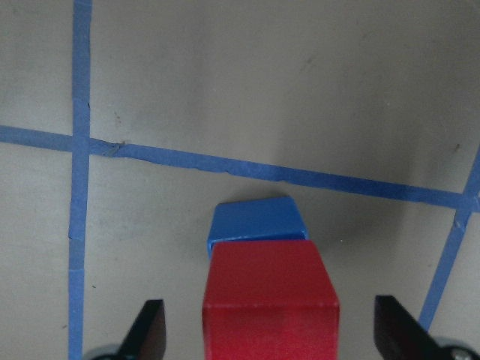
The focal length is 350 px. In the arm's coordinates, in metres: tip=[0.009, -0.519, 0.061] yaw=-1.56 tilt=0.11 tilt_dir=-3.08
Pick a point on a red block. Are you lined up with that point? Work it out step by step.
Red block: pixel (271, 301)
Spot straight below the gripper: (260, 249)
Offset right in the image ≈ -0.001 m
Offset up in the image ≈ 0.024 m (measured parallel to the ground, though from here the point appears below the landing spot)
Image right, in the arm's axes = (cos(yaw), sin(yaw)) = (cos(-1.56), sin(-1.56)) = (0.011, -1.000)
Image up, in the arm's axes = (-sin(yaw), cos(yaw)) = (1.000, 0.011)
Move = offset right × image right + offset up × image up = -0.001 × (0.011, -1.000) + 0.024 × (1.000, 0.011) = (0.024, 0.001) m
Target = tip + move = (0.009, -0.519) + (0.024, 0.001) = (0.033, -0.518) m
Distance to move = √(0.024² + 0.001²) = 0.024 m
Lined up (within 0.02 m)? 0.024 ≥ 0.02, so no
